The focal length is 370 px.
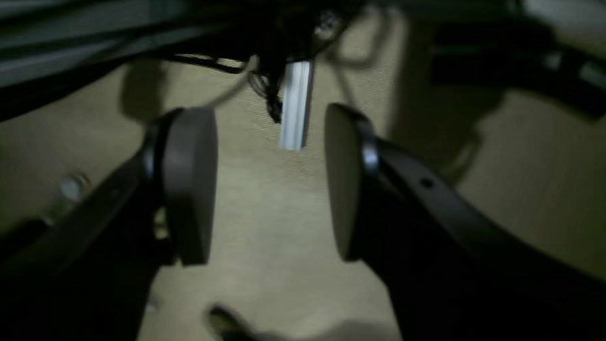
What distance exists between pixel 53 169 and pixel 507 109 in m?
0.30

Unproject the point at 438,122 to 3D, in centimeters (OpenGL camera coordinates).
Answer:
(7.4, 2.7, -21.2)

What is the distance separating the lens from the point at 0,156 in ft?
0.86

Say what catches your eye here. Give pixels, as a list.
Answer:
- pale metal bar [297, 105]

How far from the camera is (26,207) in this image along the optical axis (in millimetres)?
277

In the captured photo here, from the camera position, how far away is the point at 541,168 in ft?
0.70

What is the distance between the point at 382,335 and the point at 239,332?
110 mm

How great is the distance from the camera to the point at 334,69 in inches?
8.19

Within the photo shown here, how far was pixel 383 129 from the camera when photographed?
22.0cm

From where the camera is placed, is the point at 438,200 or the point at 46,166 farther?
the point at 46,166

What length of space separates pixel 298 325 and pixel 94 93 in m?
0.22

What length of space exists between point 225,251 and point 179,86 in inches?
4.72

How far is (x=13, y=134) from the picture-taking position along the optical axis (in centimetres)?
25.2

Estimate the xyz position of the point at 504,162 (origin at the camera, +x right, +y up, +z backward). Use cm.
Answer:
(11.0, 0.5, -21.5)

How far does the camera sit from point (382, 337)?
0.889ft

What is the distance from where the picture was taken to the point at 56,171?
25.7 cm

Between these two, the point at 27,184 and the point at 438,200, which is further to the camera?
the point at 27,184

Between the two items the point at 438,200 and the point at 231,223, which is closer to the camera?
the point at 438,200
